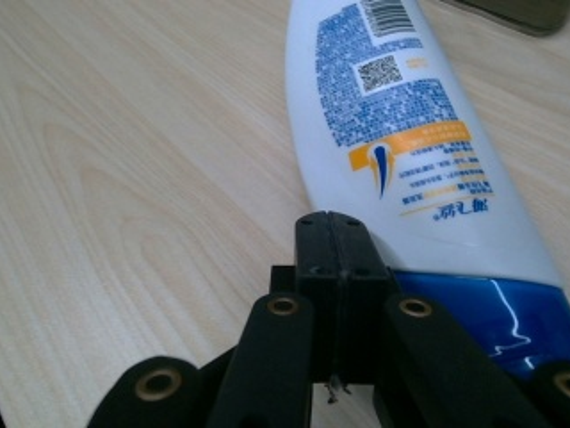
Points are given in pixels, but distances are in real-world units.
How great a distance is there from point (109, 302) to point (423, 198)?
0.115 metres

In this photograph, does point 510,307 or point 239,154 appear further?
point 239,154

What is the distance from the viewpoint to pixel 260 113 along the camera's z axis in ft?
0.570

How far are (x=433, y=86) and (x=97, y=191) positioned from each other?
14.0 cm

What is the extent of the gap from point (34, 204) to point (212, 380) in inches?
5.85

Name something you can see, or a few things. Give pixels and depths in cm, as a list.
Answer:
- white bottle [410,152]: 12.1 cm

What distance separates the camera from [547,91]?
0.507 ft

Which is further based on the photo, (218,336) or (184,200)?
(184,200)

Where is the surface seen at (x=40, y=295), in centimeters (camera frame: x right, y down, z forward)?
(-9.3, 3.1, 14.7)

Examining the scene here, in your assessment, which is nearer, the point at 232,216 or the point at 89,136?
the point at 232,216

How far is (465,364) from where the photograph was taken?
0.184 ft

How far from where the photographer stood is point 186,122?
0.586ft

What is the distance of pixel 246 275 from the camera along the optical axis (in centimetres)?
13.7

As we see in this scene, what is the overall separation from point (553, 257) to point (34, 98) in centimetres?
24.6

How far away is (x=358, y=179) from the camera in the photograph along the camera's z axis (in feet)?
0.379

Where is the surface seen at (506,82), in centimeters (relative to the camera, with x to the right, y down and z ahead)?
(9.3, -5.5, 16.0)

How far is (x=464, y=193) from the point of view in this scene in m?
0.114

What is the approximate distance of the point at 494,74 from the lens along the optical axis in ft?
0.536
